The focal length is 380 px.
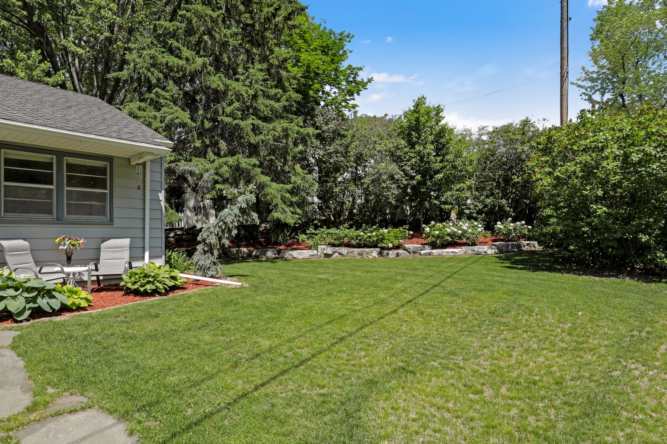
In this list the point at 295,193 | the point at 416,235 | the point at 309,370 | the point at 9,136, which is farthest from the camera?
the point at 416,235

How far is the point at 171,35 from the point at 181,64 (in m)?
2.26

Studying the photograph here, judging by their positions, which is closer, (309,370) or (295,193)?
(309,370)

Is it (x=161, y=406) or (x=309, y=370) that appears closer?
(x=161, y=406)

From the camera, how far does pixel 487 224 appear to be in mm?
17521

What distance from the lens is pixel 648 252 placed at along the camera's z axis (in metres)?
8.75

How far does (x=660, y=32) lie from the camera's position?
64.8 ft

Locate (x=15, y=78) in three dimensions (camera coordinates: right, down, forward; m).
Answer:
(-7.09, -3.20, 8.00)

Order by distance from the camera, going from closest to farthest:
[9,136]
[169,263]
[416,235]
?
[9,136] → [169,263] → [416,235]

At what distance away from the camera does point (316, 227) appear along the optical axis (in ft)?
53.9

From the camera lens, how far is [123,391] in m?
2.88

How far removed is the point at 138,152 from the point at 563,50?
11.6m

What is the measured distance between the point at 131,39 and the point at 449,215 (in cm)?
1541

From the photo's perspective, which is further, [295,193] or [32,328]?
[295,193]

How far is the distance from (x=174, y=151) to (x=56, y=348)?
9.20 metres

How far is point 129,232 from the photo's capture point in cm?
781

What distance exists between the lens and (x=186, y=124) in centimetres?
1178

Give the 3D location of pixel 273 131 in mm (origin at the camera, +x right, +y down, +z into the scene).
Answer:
(-1953, -2924, 12066)

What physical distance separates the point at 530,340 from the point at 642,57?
74.9ft

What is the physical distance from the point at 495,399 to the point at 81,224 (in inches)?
293

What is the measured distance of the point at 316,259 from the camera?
12.4 metres

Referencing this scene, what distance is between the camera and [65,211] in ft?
22.5

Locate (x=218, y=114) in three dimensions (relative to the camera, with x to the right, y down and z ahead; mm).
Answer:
(-3710, -3434, 11922)
